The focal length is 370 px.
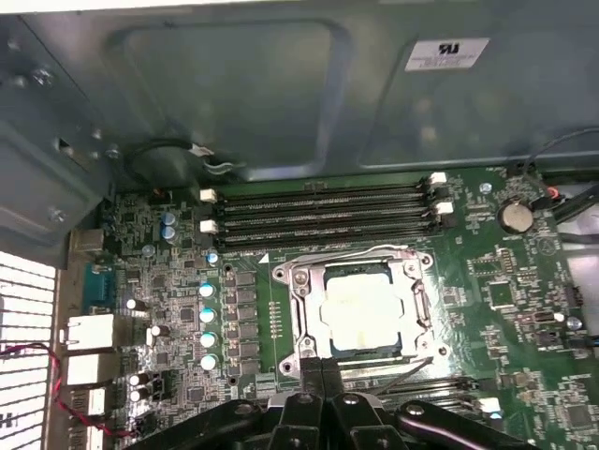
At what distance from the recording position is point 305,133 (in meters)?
0.204

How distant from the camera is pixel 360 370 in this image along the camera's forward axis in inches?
8.57

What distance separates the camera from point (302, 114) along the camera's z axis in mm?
187

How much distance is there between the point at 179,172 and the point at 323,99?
0.103m

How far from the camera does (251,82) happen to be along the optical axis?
16.0cm

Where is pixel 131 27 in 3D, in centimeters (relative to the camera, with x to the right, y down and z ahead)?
(-5.7, -6.9, 12.6)

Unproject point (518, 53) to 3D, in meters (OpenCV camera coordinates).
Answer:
(0.093, -0.074, 0.155)

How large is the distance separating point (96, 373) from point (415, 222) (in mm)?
204

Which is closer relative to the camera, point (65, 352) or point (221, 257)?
point (65, 352)

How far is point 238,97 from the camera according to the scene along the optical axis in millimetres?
169

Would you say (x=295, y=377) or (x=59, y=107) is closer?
(x=59, y=107)

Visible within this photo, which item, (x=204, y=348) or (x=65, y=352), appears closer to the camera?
(x=65, y=352)

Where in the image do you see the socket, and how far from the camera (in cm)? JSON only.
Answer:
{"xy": [360, 310], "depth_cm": 22.1}

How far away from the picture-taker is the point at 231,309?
0.226 m

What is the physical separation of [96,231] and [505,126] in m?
0.243

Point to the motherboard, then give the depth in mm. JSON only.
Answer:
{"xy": [505, 310], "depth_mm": 232}

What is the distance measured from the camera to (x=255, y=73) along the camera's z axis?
0.155 metres

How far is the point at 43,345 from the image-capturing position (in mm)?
177

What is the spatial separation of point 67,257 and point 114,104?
92 millimetres
